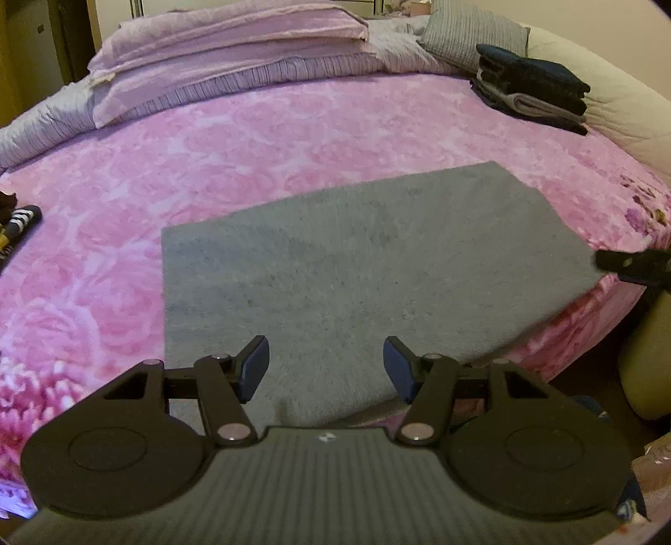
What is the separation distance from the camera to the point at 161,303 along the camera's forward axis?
0.250 m

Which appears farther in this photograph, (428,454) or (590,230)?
(590,230)

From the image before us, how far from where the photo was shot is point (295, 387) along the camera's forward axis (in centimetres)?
19.9

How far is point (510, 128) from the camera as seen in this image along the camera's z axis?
21.66 inches

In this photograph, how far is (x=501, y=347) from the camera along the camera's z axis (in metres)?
0.205

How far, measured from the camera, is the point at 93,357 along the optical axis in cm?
20.7

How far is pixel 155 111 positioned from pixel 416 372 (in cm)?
81.1

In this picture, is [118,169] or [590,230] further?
[118,169]

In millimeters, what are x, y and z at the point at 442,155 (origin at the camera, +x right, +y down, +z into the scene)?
(178, -177, 436)

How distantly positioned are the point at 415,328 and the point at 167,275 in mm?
218

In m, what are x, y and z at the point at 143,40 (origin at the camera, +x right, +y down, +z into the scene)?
(-0.436, -0.546, 0.489)

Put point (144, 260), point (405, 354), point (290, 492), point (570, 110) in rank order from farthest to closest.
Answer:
point (570, 110), point (144, 260), point (405, 354), point (290, 492)

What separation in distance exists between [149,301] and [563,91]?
0.934m

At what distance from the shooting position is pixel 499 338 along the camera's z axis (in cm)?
20.5

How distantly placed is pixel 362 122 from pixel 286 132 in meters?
0.141

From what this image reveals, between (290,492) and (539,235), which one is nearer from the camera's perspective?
(290,492)

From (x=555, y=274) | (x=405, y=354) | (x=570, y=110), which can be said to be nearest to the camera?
(x=405, y=354)

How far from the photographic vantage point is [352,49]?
668 mm

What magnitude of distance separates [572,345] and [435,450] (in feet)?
1.003

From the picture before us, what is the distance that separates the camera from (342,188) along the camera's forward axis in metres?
0.332

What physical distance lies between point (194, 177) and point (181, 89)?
1.328 ft

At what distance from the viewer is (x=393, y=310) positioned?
23.2 cm

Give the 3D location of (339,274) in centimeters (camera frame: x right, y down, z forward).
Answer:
(1.0, 0.4, 25.8)
